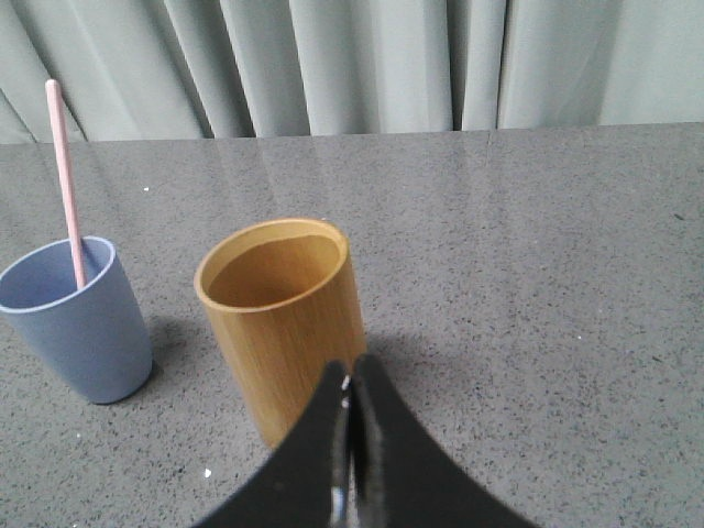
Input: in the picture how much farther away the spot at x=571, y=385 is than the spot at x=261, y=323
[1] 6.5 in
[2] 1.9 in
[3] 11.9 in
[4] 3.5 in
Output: [4]
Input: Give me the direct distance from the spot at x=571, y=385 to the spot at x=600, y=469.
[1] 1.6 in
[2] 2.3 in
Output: [2]
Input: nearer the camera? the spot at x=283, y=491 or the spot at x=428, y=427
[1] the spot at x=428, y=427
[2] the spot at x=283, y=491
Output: [2]
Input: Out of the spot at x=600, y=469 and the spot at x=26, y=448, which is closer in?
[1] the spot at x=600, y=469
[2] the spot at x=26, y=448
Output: [1]
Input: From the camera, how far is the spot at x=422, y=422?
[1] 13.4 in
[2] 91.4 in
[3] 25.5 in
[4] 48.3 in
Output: [1]
